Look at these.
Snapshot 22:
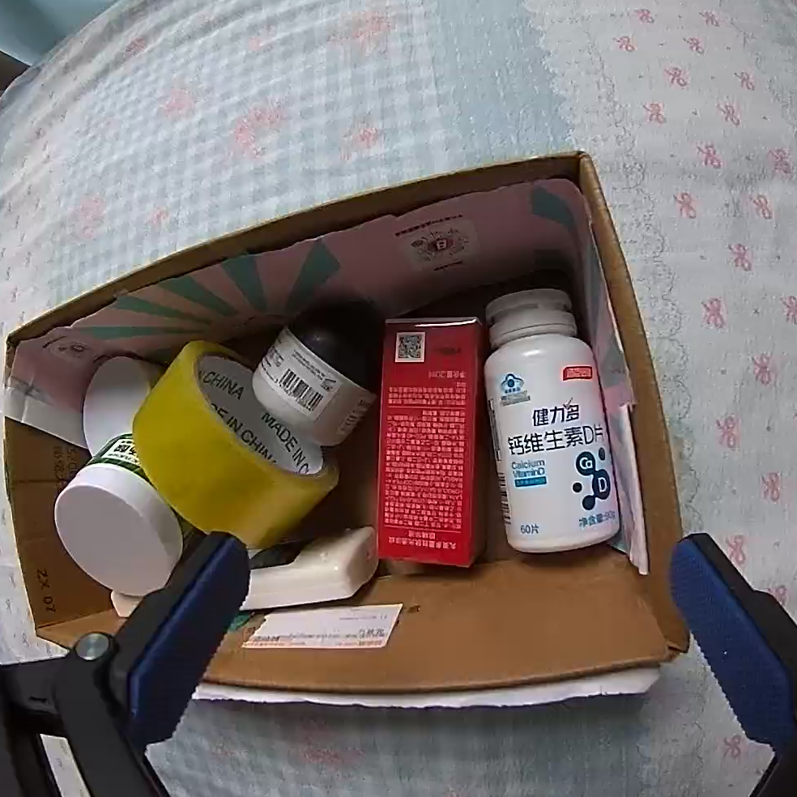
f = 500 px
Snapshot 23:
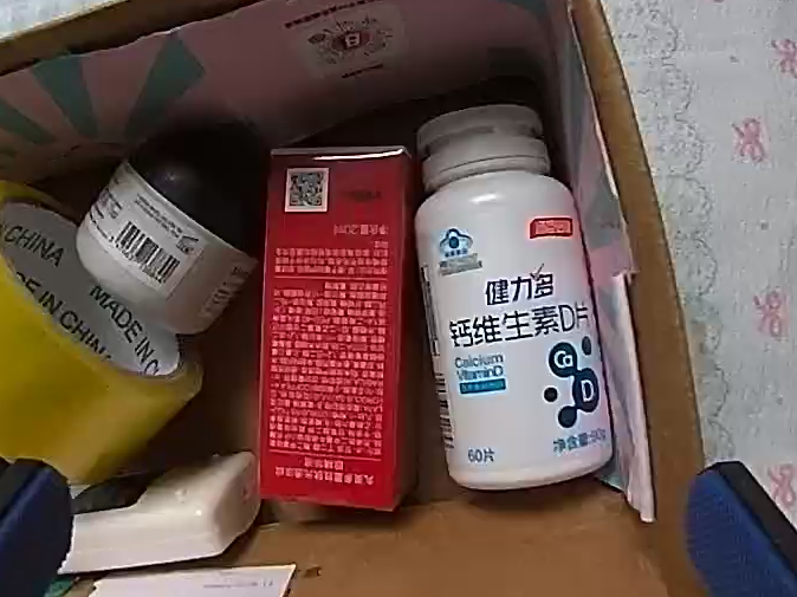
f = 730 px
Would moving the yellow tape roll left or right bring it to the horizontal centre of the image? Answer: right
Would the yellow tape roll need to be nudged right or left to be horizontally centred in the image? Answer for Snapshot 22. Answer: right
